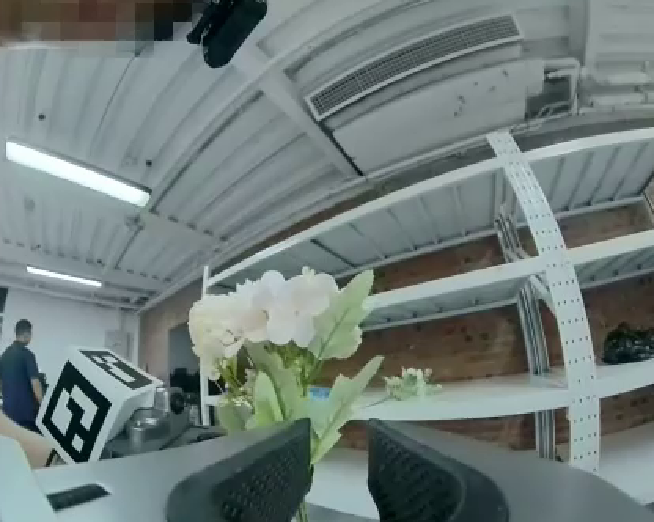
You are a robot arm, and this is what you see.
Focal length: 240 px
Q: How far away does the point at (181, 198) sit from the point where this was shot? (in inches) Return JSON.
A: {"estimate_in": 90.0}
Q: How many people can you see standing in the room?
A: Just one person.
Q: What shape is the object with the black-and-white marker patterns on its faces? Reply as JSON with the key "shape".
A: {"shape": "cube"}
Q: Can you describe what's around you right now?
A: I'm in an indoor space with a white ribbed ceiling, strip lights and a long vent overhead. Pale blossoms with green leaves are right by my dark gripper fingers, and white metal shelving stands along a brown wall behind them. Off to the left there's a box with black-and-white patterns and someone in dark clothing in the background.
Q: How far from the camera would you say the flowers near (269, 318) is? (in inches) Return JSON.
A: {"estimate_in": 5.6}
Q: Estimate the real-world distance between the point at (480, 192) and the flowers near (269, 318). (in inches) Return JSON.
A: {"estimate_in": 45.2}
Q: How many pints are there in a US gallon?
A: There are eight pints in a US gallon.
